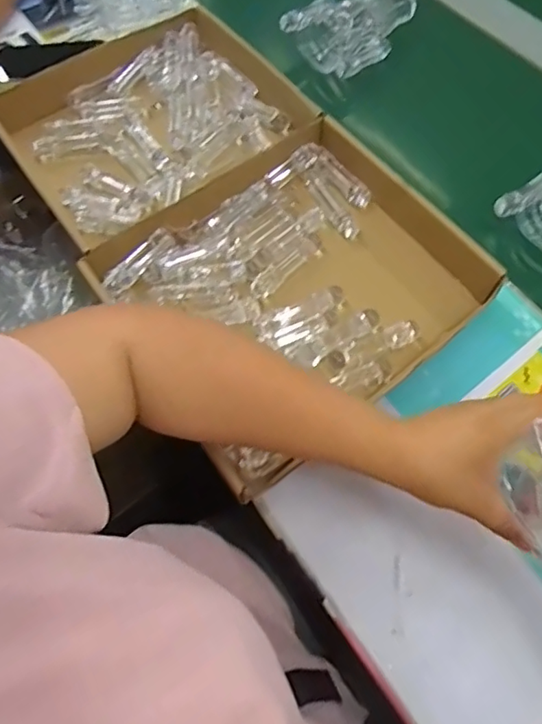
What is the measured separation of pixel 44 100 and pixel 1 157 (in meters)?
0.302

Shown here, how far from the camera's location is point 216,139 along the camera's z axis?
0.622 meters

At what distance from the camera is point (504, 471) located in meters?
0.376

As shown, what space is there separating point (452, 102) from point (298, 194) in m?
0.322

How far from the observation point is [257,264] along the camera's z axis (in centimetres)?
56.1

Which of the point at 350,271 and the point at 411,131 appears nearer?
the point at 350,271

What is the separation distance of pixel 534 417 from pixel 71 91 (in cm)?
64.2

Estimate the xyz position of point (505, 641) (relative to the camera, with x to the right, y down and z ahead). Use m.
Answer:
(0.182, 0.210, 0.454)

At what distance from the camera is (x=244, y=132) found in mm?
628

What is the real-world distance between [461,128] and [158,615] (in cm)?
71.2

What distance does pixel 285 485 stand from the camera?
496 millimetres

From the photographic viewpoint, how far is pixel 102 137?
63.2 cm

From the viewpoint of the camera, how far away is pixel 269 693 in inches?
12.33

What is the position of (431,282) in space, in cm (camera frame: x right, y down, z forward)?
(18.4, -9.3, 60.7)

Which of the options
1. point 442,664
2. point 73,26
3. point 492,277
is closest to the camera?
point 442,664

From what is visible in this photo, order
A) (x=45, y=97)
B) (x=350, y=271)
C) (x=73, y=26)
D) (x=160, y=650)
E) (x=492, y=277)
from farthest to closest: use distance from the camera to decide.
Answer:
(x=73, y=26) → (x=45, y=97) → (x=350, y=271) → (x=492, y=277) → (x=160, y=650)

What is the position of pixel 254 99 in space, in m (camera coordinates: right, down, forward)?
(-0.022, -0.333, 0.646)

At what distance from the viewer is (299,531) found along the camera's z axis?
48.7 centimetres

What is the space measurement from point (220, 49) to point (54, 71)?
0.213 m

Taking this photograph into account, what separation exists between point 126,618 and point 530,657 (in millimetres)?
333

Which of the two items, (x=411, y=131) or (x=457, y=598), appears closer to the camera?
(x=457, y=598)

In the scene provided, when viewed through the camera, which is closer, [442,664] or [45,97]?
[442,664]

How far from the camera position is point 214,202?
0.566 m
